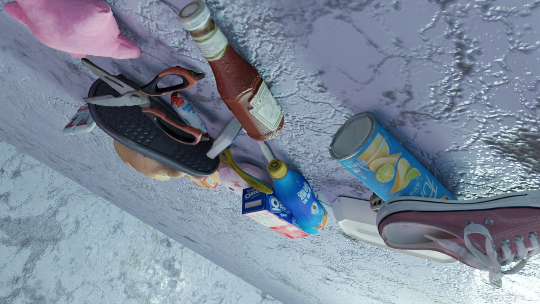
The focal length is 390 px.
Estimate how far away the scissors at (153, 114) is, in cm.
61.2
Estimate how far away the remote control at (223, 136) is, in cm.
67.4
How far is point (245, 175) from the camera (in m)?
0.713
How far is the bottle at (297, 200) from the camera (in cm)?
73.2
